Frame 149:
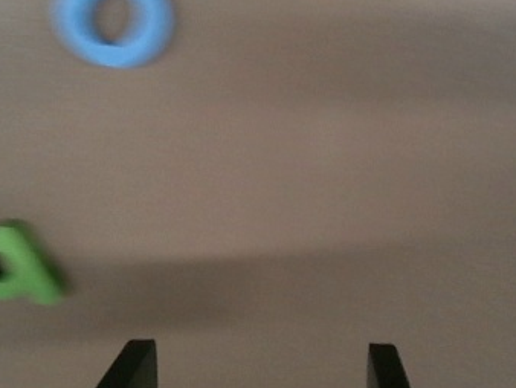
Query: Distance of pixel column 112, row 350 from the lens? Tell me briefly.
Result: The camera is 232 millimetres from pixel column 112, row 350.
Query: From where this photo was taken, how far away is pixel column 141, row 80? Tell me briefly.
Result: Its depth is about 204 millimetres.
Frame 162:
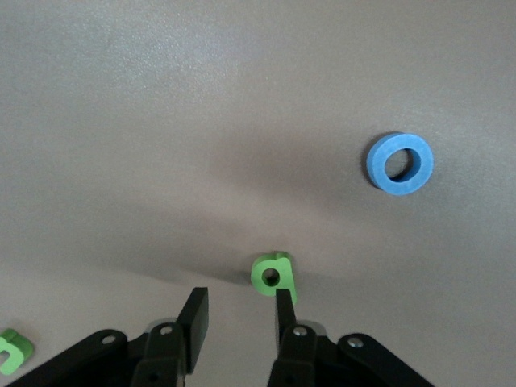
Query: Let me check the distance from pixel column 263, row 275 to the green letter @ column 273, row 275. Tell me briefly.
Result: I get 6 millimetres.
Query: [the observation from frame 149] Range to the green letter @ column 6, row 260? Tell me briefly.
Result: I'd estimate 217 millimetres.
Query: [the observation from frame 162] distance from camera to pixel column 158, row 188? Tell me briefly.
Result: Maybe 174 millimetres.
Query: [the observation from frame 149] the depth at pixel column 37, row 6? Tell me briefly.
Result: It's about 196 millimetres away.
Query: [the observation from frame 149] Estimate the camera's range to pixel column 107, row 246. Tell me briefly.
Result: I'd estimate 220 millimetres.
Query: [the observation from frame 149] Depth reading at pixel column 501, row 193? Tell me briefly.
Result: Somewhere near 223 millimetres.
